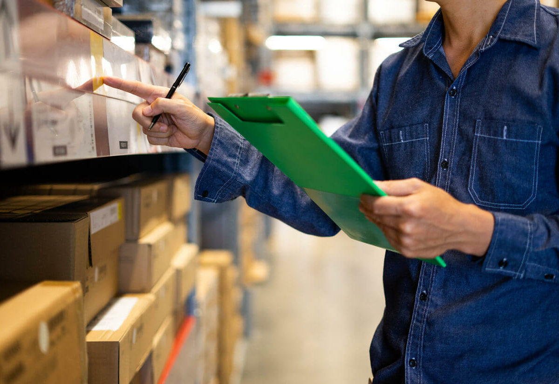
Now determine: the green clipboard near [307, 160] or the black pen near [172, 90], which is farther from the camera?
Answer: the black pen
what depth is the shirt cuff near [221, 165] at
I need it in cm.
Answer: 100.0 cm
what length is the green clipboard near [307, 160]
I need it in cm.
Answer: 36.3 cm
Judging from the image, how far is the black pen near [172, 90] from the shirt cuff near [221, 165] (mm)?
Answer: 137 mm
